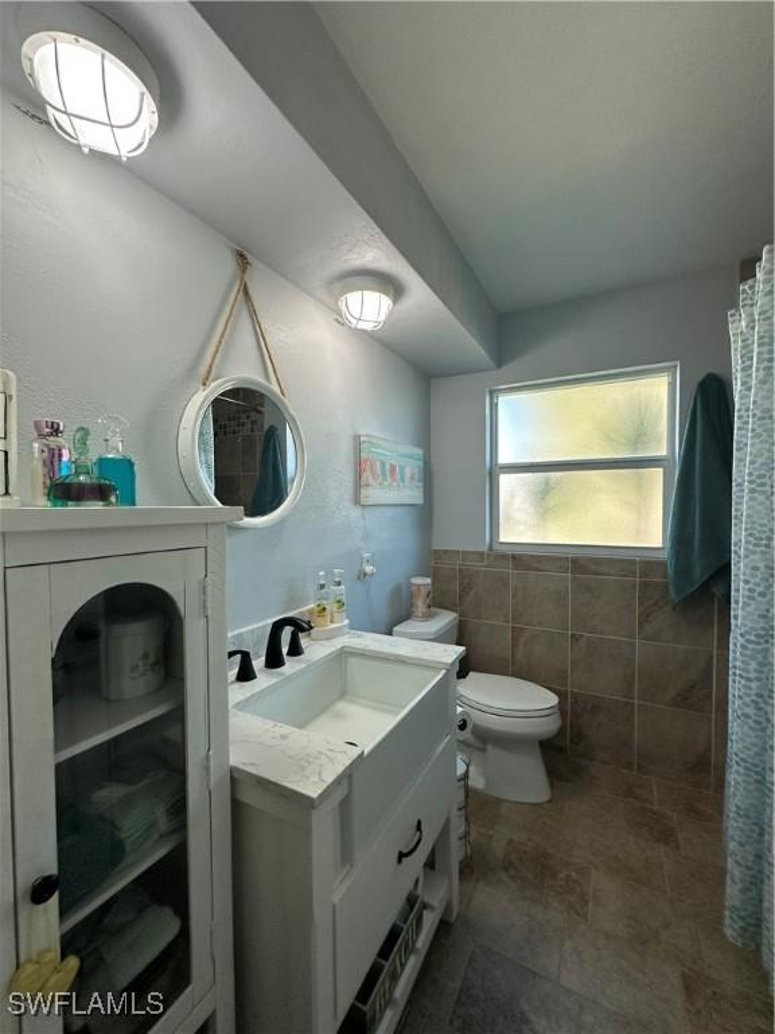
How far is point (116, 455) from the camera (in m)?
0.846
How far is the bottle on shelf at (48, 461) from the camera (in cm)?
73.3
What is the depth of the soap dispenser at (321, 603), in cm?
147.9
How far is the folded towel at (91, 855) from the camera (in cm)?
61.9
